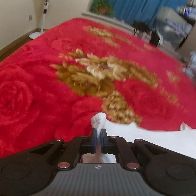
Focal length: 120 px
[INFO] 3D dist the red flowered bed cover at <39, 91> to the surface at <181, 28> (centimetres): 252.1
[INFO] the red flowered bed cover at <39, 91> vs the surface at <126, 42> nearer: red flowered bed cover at <39, 91>
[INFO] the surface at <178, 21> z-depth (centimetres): 154.2
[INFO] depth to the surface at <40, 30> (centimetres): 162.4
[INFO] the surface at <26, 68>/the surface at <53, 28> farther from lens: surface at <53, 28>
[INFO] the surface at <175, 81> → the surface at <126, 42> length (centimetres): 50.9
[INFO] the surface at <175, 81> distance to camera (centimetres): 69.9
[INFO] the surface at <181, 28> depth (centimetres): 152.0
